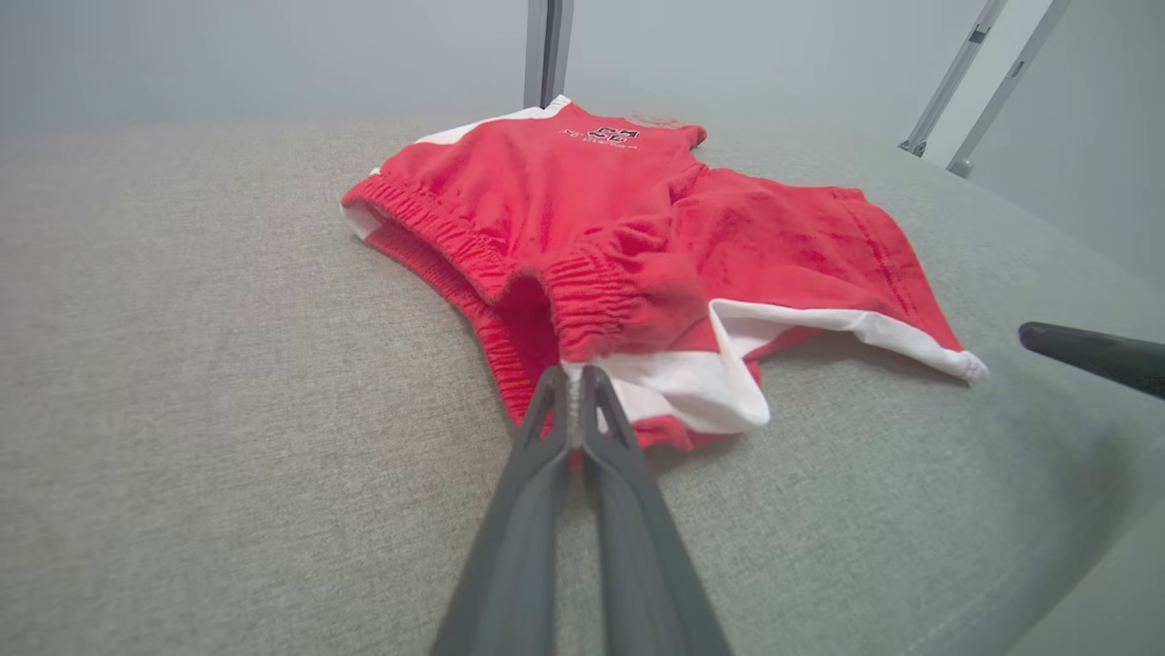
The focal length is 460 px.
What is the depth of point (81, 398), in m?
0.139
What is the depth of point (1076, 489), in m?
0.185
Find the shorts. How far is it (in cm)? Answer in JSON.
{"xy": [628, 238], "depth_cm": 13.3}
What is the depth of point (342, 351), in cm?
16.8
